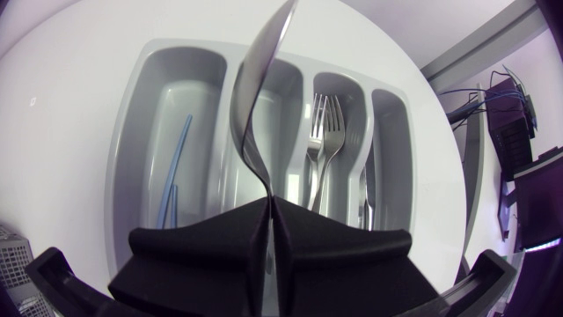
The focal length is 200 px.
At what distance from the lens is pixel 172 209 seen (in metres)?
0.163

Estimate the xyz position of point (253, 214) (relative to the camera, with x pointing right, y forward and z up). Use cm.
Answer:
(-0.7, 6.9, -2.4)

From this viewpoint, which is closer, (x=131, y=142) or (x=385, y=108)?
(x=131, y=142)

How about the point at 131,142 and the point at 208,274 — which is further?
the point at 131,142

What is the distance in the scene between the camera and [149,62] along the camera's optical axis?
139mm

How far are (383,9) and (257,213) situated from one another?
0.591 metres

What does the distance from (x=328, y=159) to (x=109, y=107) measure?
0.829 feet

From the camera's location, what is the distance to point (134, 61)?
7.34 inches

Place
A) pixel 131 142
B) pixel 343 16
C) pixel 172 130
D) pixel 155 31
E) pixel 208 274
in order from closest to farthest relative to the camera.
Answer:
pixel 208 274 → pixel 131 142 → pixel 172 130 → pixel 155 31 → pixel 343 16

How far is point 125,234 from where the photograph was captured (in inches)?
4.73

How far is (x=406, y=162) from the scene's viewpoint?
183 mm

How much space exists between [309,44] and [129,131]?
0.242 meters

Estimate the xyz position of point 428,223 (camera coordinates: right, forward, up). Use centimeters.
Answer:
(25.0, 23.3, -12.0)

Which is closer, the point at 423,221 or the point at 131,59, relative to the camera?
the point at 131,59

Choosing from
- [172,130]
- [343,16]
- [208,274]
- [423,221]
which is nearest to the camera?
[208,274]

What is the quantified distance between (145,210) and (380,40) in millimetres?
442

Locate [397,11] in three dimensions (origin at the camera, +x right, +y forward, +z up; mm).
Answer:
(346, 380, 382)

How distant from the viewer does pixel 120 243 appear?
11.2cm

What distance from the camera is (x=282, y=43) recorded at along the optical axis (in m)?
0.239

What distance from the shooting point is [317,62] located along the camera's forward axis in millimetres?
170

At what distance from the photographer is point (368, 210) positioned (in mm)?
203

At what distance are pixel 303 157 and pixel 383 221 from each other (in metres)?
0.130

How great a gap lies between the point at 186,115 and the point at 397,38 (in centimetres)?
66.3
